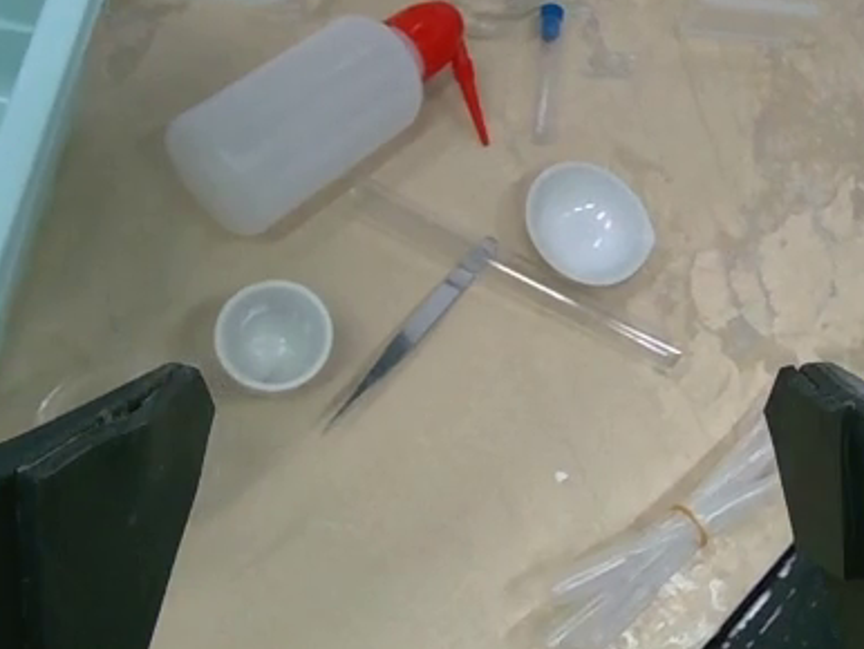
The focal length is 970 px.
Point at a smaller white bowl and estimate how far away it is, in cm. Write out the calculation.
Position in the image: (589, 224)
Edges: (538, 175), (634, 272)
Apparent size = √((634 − 538)² + (272 − 175)²) = 136 px
Real size ≈ 6.6 cm
Depth = focal length × real size / apparent size = 970 × 6.6 / 136 = 47.1 cm
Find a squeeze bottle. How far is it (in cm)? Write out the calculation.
Position in the image: (278, 135)
Edges: (299, 43), (348, 170)
Apparent size = √((348 − 299)² + (170 − 43)²) = 136 px
Real size ≈ 5.9 cm
Depth = focal length × real size / apparent size = 970 × 5.9 / 136 = 42.1 cm
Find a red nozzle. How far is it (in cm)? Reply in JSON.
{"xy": [430, 23], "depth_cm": 45.4}
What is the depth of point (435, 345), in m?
0.436
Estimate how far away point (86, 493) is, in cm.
10.8
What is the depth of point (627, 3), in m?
0.559
